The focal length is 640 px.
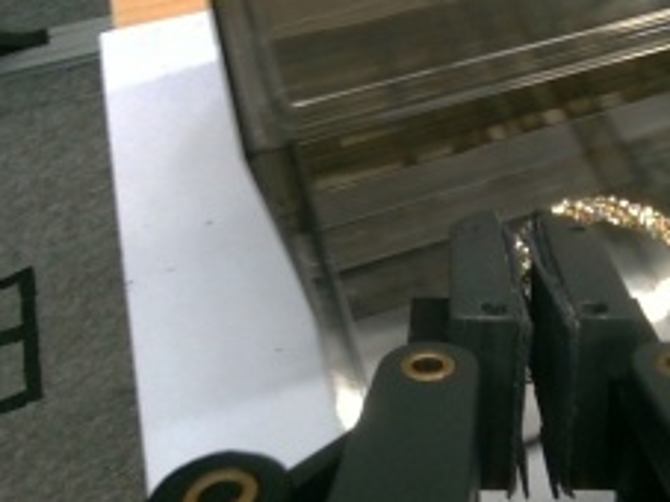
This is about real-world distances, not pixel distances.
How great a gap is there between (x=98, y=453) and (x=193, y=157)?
720 millimetres

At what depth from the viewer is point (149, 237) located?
251mm

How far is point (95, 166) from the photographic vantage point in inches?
42.96

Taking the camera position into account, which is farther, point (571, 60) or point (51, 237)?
point (51, 237)

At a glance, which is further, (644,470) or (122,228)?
(122,228)

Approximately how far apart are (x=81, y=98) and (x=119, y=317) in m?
0.420

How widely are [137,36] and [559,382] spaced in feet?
0.883

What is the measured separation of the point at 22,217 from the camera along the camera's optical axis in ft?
3.496

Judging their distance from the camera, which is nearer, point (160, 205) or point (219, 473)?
point (219, 473)

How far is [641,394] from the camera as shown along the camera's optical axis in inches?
2.56

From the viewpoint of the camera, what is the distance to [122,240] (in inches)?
9.92

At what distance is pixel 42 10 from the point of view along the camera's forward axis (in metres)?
1.269

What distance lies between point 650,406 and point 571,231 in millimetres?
46

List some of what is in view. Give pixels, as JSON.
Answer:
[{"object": "smoky transparent drawer box", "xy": [594, 63]}]

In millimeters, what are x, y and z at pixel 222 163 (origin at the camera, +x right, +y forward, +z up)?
(-42, 262, 34)

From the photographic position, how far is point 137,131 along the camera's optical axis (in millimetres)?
274

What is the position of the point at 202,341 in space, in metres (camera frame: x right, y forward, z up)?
(-0.043, 0.230, -0.030)

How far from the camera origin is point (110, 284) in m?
0.989
